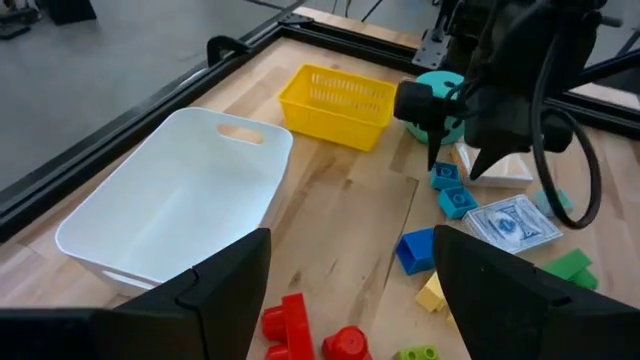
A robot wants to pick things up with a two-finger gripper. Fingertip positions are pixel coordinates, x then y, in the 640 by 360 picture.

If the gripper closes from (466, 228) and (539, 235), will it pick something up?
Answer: No

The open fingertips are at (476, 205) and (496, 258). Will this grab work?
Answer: Yes

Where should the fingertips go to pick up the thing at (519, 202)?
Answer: [[481, 203], [528, 265]]

